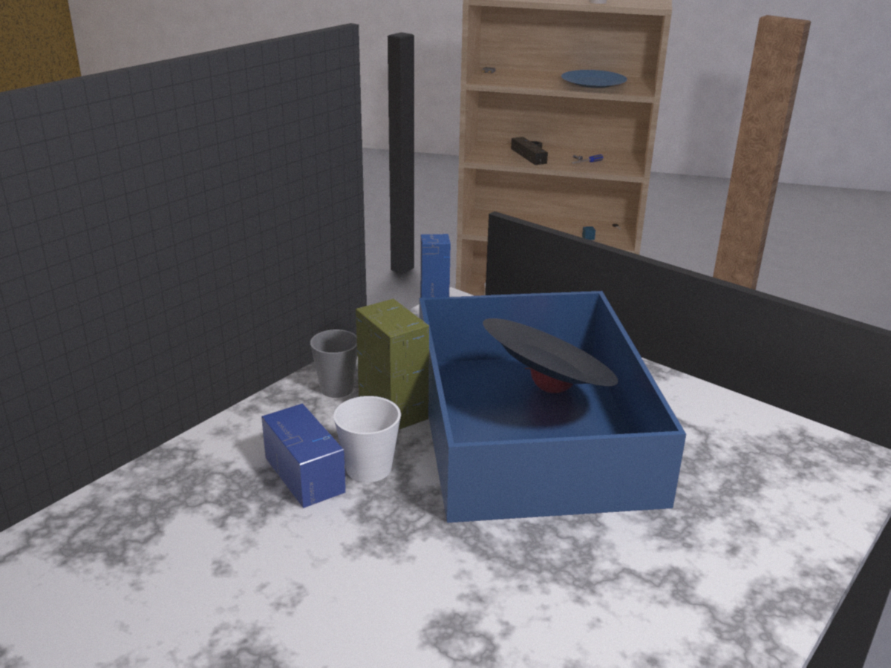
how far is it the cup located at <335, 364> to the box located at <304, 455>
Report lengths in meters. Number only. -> 0.24
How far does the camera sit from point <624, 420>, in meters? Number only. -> 1.36
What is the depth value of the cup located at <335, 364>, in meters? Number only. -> 1.37
